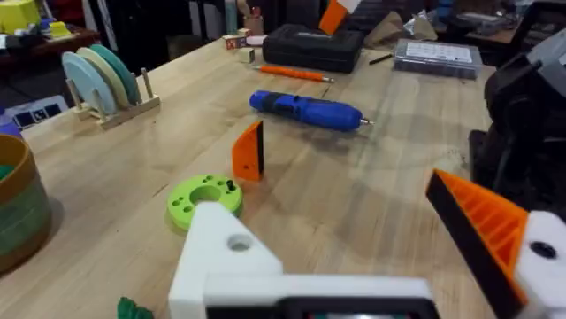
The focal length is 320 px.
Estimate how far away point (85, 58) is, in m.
0.52
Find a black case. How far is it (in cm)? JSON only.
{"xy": [299, 45], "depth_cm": 77.6}
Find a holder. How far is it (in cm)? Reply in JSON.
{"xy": [85, 111], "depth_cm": 58.3}
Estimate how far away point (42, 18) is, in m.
1.51
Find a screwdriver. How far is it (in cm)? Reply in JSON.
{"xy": [329, 114], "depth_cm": 53.8}
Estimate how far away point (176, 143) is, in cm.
52.6
